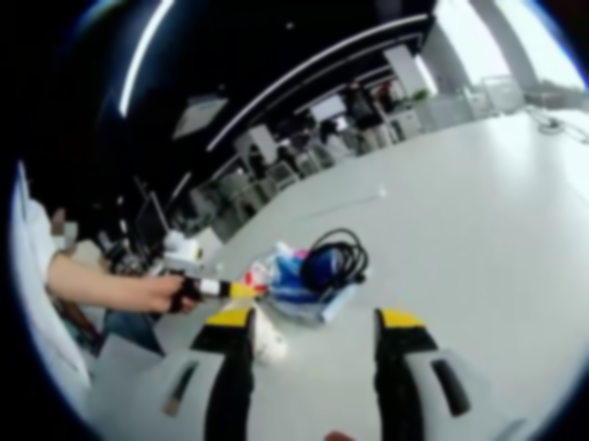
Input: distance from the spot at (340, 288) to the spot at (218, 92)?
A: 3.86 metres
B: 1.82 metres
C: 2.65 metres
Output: A
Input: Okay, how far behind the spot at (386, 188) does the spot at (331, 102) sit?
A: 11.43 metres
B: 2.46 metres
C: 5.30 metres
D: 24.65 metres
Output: B
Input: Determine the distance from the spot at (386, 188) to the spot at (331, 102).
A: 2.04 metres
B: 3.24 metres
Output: B
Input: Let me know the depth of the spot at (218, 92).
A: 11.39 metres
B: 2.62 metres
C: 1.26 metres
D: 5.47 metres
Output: B
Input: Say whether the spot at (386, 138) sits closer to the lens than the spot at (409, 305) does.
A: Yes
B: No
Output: B
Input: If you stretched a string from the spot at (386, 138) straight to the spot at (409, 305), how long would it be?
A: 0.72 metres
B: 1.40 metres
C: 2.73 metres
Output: C
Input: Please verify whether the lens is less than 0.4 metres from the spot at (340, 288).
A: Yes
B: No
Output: A
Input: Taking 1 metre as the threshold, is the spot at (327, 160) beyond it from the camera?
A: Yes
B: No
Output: A
